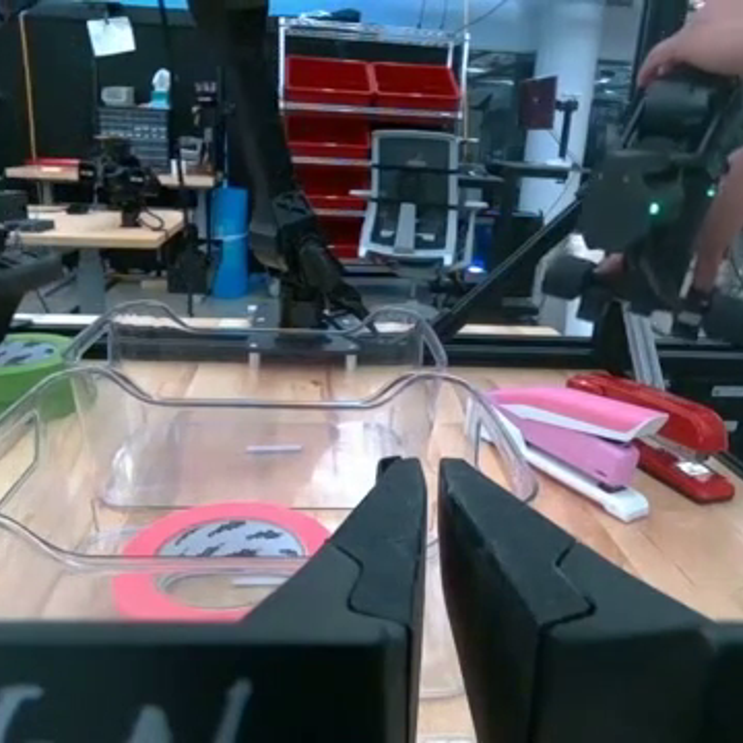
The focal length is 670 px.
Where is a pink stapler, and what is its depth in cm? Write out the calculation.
Pixel: (576, 426)
Edge pixels: (562, 481), (585, 393)
Size in pixels = sqrt((585 - 562)^2 + (481 - 393)^2) = 91 px
True size ≈ 7.0 cm
Depth = focal length * true size / size in pixels = 670 * 7.0 / 91 = 51.5 cm
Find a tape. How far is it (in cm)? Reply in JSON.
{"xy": [223, 529], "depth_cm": 38.7}
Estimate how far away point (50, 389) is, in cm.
38.2
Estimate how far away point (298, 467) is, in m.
0.522
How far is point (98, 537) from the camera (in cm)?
42.3
